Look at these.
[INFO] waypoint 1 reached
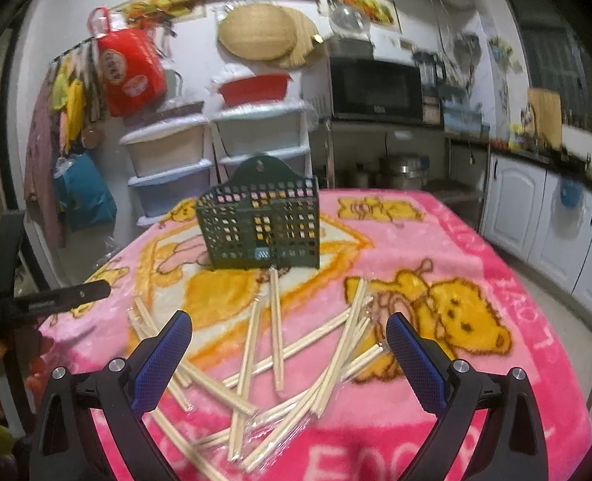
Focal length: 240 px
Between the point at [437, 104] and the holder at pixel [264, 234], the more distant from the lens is the point at [437, 104].
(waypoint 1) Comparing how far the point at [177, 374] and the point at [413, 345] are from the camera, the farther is the point at [177, 374].
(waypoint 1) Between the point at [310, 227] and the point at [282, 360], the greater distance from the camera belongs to the point at [310, 227].
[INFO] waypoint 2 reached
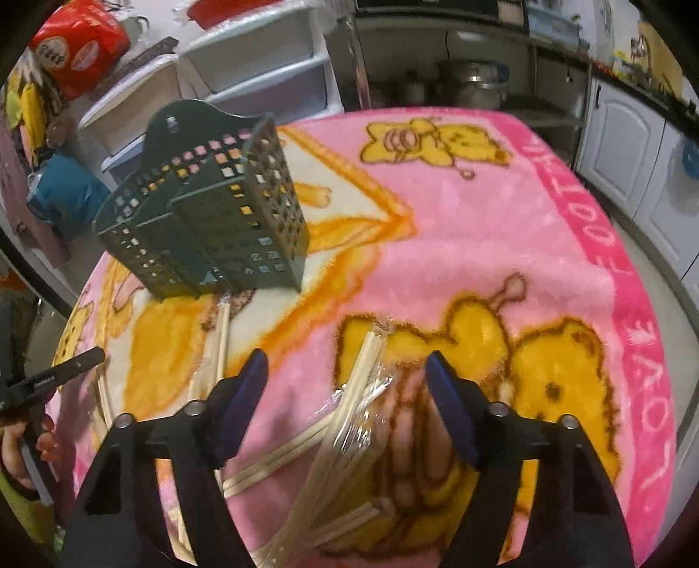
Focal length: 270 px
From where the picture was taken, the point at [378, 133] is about 36.8 cm away.
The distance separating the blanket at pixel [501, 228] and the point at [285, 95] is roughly 62.3 cm.
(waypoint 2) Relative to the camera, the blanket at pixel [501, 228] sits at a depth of 21.1 cm.
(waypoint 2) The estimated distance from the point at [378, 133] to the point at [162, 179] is 31.5 cm.
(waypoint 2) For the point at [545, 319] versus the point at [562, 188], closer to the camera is the point at [545, 319].
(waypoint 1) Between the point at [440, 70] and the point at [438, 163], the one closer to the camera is the point at [440, 70].
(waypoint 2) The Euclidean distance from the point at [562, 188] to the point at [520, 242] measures 14.1 cm.
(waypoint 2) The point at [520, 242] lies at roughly 19.7 cm from the camera.
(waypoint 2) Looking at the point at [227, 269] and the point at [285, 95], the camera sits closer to the point at [227, 269].
